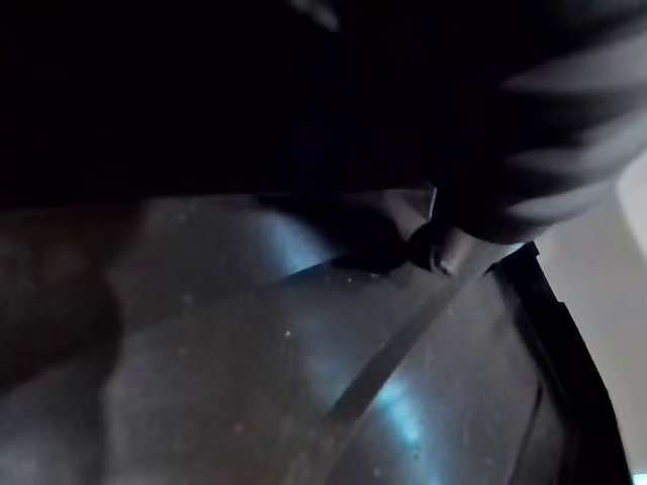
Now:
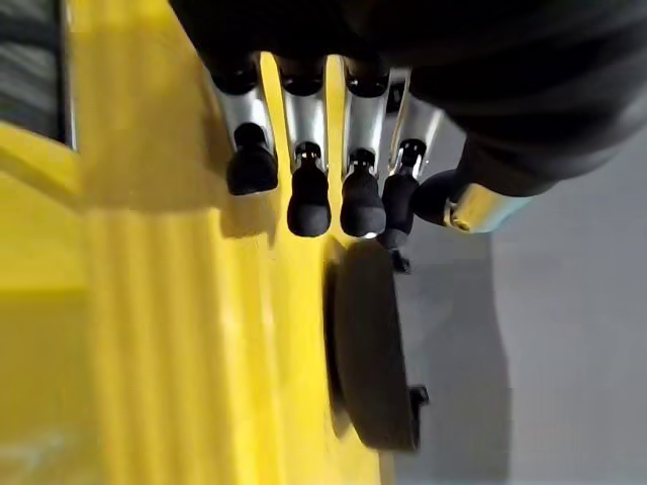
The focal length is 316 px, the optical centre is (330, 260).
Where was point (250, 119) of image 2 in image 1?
moved
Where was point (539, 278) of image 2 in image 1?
out of view
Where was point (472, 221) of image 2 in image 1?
moved
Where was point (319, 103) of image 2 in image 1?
moved
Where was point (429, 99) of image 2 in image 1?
on the gripper
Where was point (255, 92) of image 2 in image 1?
moved
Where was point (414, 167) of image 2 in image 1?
moved
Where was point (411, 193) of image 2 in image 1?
moved
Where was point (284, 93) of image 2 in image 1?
moved
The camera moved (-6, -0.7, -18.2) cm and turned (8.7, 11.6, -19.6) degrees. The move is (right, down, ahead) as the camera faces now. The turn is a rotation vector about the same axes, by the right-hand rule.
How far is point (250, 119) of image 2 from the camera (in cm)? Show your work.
In image 1: it moved, so can't triangulate
Depth by eye ≈ 10.2 cm
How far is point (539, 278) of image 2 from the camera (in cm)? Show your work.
In image 1: out of view, so can't triangulate
Depth by eye ≈ 59.6 cm
